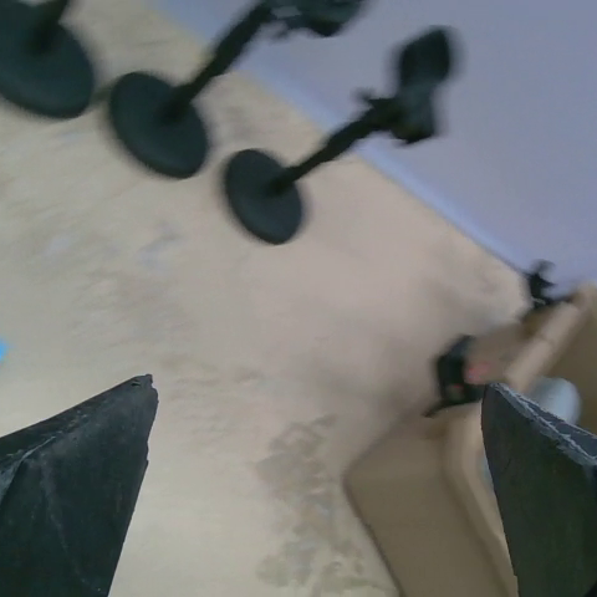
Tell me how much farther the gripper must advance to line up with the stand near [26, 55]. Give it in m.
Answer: about 0.352 m
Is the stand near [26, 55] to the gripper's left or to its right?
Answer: left
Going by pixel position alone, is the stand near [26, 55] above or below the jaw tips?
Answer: above
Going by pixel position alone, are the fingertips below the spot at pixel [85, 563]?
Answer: no
